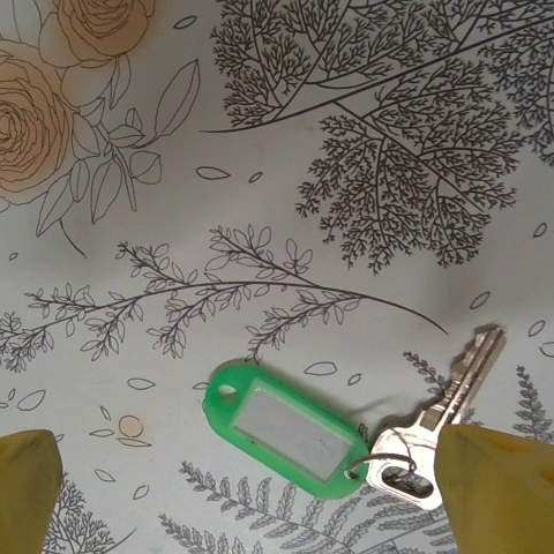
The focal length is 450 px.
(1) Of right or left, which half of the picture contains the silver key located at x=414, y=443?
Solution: Right
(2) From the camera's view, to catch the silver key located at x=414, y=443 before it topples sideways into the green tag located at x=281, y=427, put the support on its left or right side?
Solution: Left
